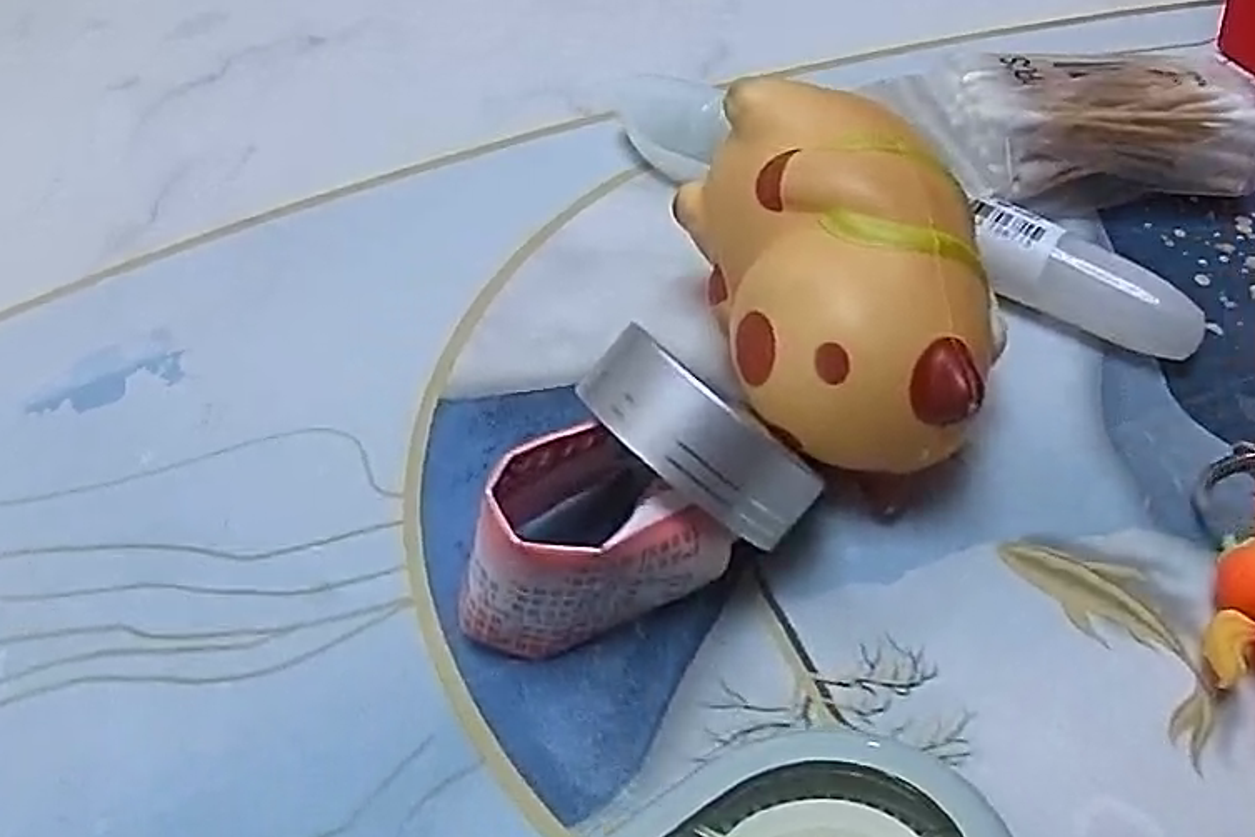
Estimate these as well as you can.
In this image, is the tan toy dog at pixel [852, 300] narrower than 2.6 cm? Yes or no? No
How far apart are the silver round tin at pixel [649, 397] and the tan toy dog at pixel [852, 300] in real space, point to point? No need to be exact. 4 cm
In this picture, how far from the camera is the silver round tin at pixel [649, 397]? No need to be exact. 18 cm
